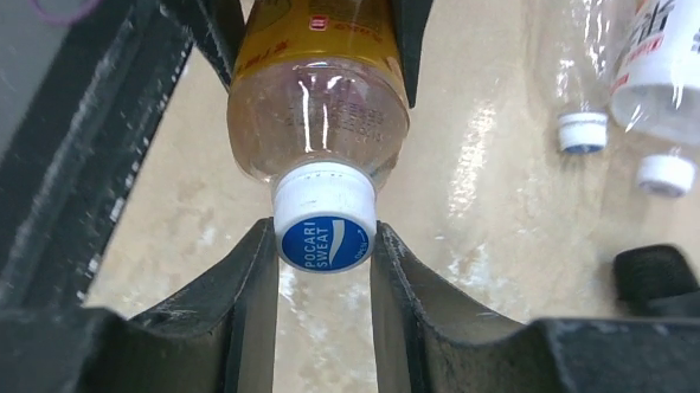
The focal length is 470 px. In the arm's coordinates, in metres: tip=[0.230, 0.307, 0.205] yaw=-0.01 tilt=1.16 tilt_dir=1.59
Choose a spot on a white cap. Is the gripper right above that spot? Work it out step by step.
White cap: pixel (325, 199)
Where the gripper would land: (325, 232)
Offset right in the image ≈ 0.002 m
Offset up in the image ≈ 0.005 m
Image right, in the arm's axes = (cos(yaw), sin(yaw)) = (cos(-0.01), sin(-0.01)) = (1.000, -0.010)
Image up, in the arm's axes = (-sin(yaw), cos(yaw)) = (0.010, 1.000)
Move = offset right * image right + offset up * image up = 0.002 * (1.000, -0.010) + 0.005 * (0.010, 1.000) = (0.002, 0.005) m
Goal = tip + move = (0.230, 0.307) + (0.002, 0.005) = (0.232, 0.312) m
Distance to move = sqrt(0.002^2 + 0.005^2) = 0.005 m
Lined up (within 0.02 m)? 0.005 < 0.02, so yes
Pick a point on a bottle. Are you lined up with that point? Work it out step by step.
Bottle: pixel (316, 110)
Where the gripper would land: (325, 232)
Offset right in the image ≈ -0.001 m
Offset up in the image ≈ 0.035 m
Image right, in the arm's axes = (cos(yaw), sin(yaw)) = (cos(-0.01), sin(-0.01)) = (1.000, -0.010)
Image up, in the arm's axes = (-sin(yaw), cos(yaw)) = (0.010, 1.000)
Move = offset right * image right + offset up * image up = -0.001 * (1.000, -0.010) + 0.035 * (0.010, 1.000) = (-0.001, 0.035) m
Goal = tip + move = (0.230, 0.307) + (-0.001, 0.035) = (0.229, 0.342) m
Distance to move = sqrt((-0.001)^2 + 0.035^2) = 0.035 m
Lined up (within 0.02 m)? 0.035 >= 0.02, so no
